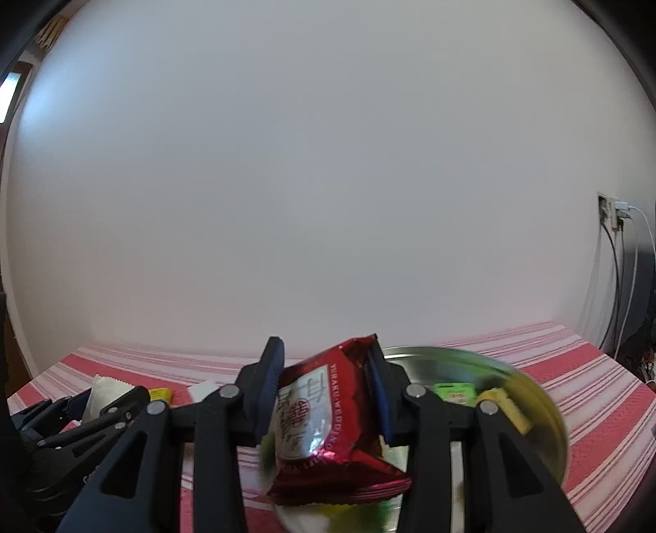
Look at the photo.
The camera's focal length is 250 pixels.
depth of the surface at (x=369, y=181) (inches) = 14.4
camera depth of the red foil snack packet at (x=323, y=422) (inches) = 3.0
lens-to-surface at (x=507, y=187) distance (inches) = 14.2
